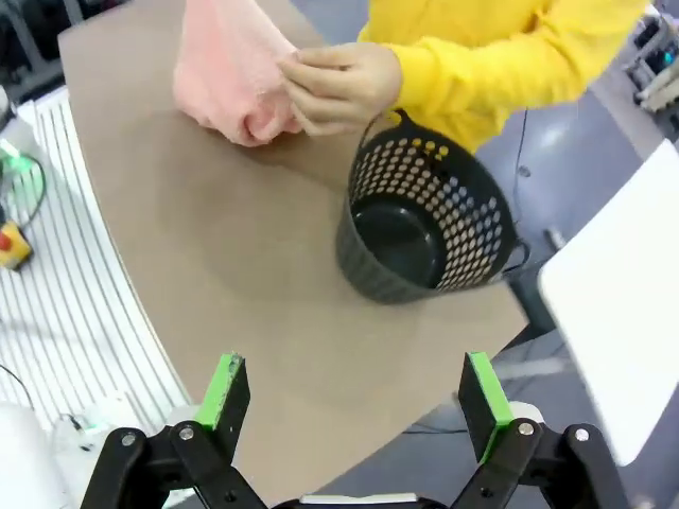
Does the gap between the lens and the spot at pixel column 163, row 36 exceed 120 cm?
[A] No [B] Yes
A
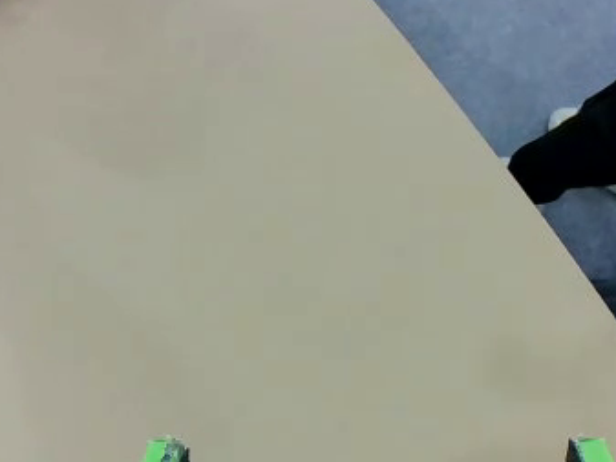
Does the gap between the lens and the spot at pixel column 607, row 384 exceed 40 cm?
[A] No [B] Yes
B
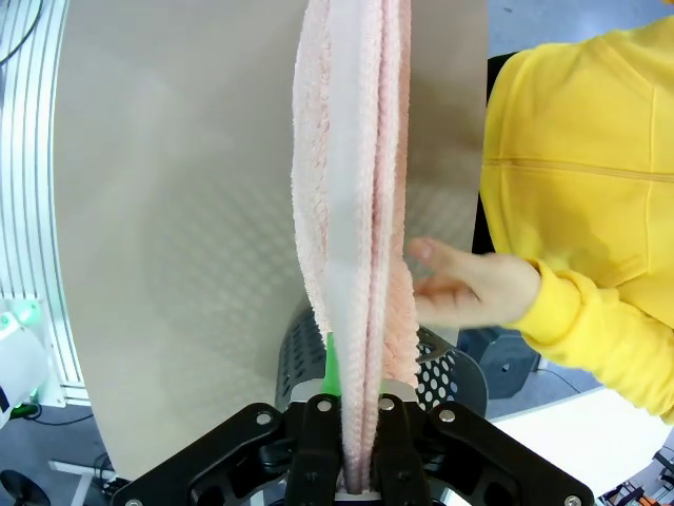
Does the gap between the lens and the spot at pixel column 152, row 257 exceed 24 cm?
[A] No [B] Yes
B
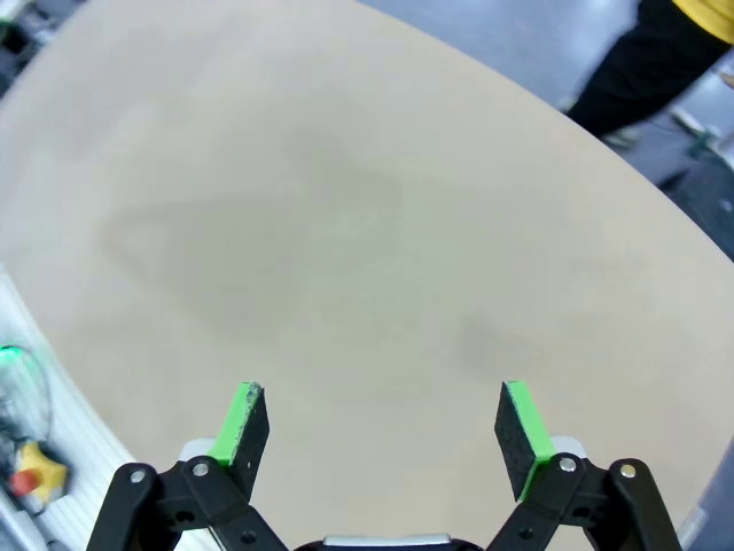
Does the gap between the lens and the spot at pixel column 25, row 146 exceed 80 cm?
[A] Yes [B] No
B
